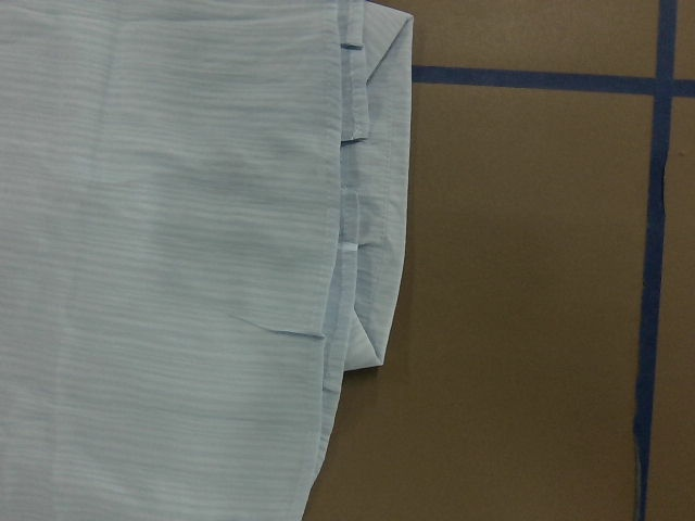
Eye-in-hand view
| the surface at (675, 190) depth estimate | 27.5 centimetres |
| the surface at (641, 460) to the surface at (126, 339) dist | 29.1 centimetres |
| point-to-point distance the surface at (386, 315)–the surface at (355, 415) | 5.9 centimetres |
